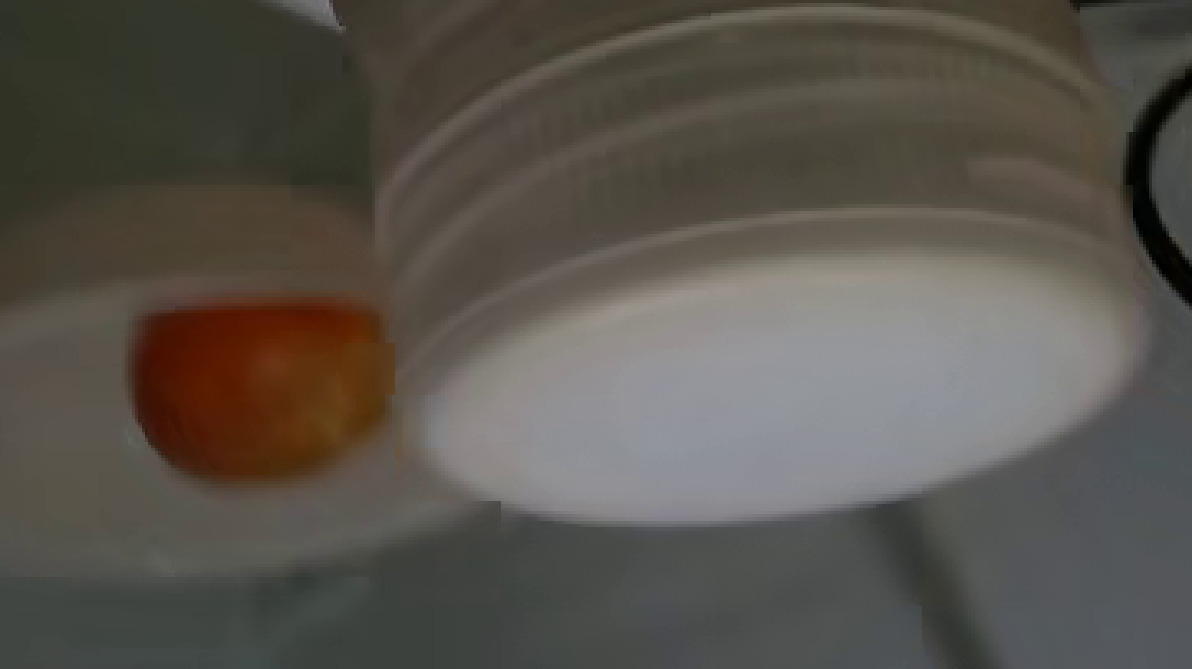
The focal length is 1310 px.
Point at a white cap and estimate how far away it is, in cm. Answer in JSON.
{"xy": [758, 245], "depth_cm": 5.8}
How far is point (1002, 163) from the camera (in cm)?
6.2
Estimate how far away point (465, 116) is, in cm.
6.6
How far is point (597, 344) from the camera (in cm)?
6.2
